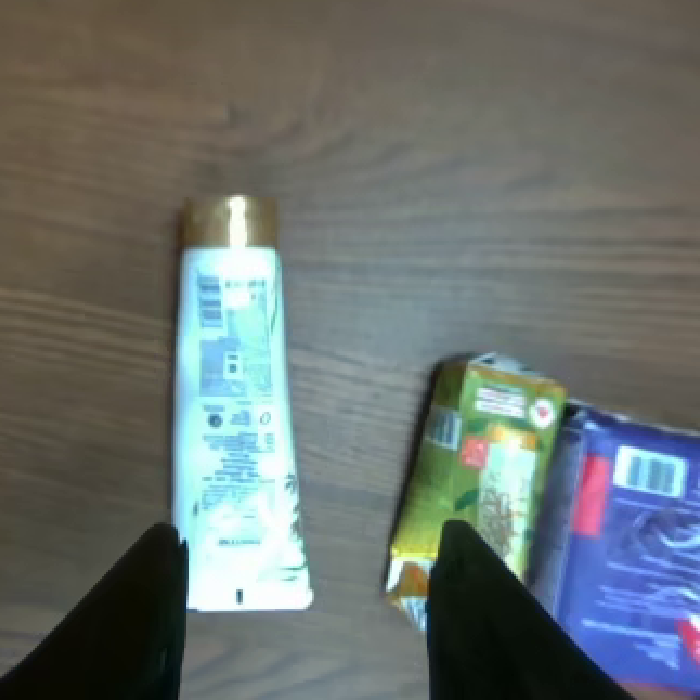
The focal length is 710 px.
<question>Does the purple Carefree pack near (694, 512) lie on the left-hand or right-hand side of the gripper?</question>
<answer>right</answer>
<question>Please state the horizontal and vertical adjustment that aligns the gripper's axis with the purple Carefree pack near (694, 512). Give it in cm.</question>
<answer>right by 19.1 / down by 16.0</answer>
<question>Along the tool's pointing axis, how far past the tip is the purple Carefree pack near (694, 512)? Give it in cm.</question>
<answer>18.7</answer>
